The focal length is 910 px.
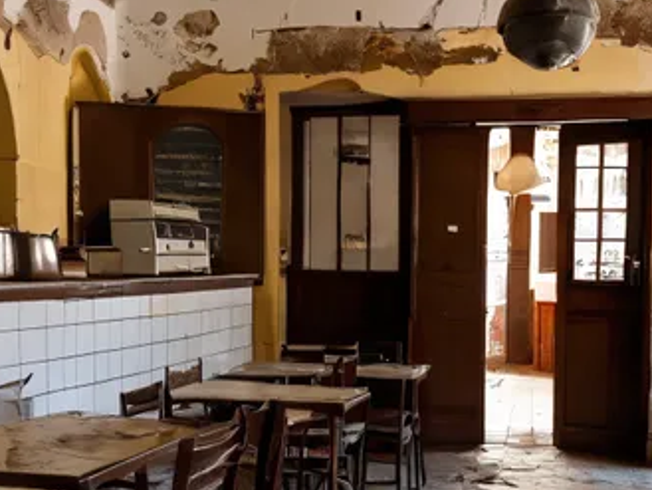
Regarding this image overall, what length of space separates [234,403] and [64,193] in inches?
120

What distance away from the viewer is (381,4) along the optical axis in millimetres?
6587

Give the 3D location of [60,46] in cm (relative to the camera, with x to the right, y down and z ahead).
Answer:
(-169, -127, 609)

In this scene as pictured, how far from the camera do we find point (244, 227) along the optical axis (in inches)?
256

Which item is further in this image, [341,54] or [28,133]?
[341,54]

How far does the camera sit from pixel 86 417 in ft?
9.46

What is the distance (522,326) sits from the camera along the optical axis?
11.7 m

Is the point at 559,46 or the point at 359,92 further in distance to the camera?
the point at 359,92

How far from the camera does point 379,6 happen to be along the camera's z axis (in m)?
6.59

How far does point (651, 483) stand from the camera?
17.9 feet

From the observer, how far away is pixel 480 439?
6.53 meters

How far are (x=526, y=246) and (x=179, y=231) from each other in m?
7.08

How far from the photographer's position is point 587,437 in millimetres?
6374

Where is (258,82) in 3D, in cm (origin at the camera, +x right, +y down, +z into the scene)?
(-48, -118, 677)

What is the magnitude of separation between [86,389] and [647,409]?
383 centimetres

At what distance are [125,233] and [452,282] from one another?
2359 millimetres

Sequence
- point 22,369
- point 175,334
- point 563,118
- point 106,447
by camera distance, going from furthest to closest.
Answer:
point 563,118 > point 175,334 > point 22,369 > point 106,447

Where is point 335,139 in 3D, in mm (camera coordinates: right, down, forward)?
(84, -777, 6842)

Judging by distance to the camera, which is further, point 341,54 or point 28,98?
point 341,54

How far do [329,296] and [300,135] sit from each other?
1.23m

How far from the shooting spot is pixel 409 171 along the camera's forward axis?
6592 mm

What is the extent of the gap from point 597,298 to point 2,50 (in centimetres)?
417

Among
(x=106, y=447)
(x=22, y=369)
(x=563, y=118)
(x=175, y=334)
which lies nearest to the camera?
(x=106, y=447)
